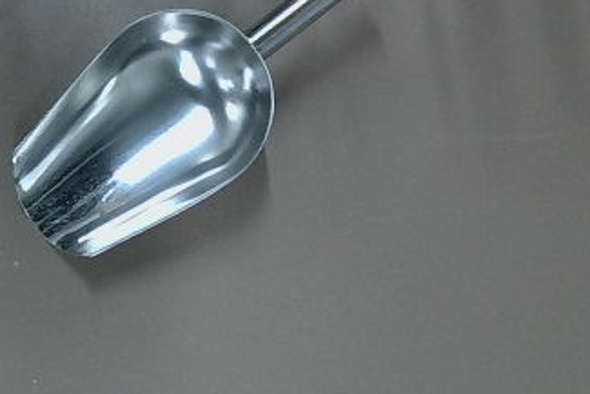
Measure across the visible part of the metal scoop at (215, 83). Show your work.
Real size ≈ 8.8 cm
Edges: (149, 17), (266, 134)
Size in pixels = sqrt((266 - 149)^2 + (134 - 17)^2) = 165 px
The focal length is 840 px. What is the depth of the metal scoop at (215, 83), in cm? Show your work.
Depth = focal length * real size / size in pixels = 840 * 8.8 / 165 = 44.8 cm
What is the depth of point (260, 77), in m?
0.429
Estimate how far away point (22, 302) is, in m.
0.448
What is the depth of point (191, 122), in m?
0.448
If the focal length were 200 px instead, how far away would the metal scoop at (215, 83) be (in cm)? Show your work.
Depth = focal length * real size / size in pixels = 200 * 8.8 / 165 = 10.7 cm
